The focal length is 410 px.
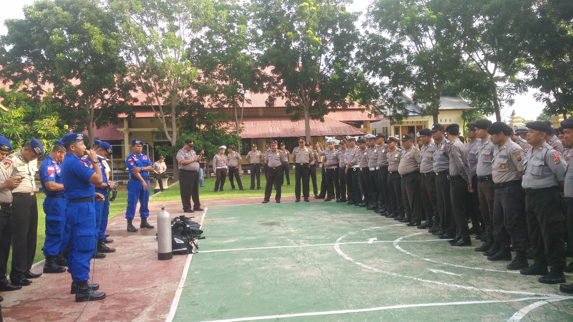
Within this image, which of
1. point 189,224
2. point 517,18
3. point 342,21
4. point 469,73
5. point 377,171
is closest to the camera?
point 189,224

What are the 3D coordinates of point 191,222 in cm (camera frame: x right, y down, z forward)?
(-194, 126, 831)

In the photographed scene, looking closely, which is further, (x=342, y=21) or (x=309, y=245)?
(x=342, y=21)

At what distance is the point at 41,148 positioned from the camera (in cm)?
554

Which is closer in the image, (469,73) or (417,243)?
(417,243)

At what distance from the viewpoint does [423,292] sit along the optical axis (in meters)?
4.57

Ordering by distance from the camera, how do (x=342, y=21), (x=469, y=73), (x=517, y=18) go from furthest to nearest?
(x=342, y=21), (x=469, y=73), (x=517, y=18)

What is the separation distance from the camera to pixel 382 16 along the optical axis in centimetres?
2434

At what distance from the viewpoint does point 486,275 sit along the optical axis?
203 inches

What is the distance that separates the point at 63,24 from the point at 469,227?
24.2m

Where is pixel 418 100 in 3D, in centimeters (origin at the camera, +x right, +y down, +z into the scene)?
(800, -366, 2456)

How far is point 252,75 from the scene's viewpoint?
27.5 metres

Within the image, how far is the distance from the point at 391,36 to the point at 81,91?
19.9 metres

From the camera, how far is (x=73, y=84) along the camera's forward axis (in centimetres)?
2775

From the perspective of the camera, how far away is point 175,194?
1673 centimetres

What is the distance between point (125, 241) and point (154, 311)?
4069 millimetres

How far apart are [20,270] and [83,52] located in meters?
20.8

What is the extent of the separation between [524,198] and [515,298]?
1.73 metres

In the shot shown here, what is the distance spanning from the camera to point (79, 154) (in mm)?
5016

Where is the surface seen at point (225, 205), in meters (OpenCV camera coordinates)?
(-1.92, 1.39, 12.80)

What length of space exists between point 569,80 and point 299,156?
490 inches

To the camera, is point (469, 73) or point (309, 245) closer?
point (309, 245)

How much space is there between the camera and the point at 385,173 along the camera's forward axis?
33.8 feet
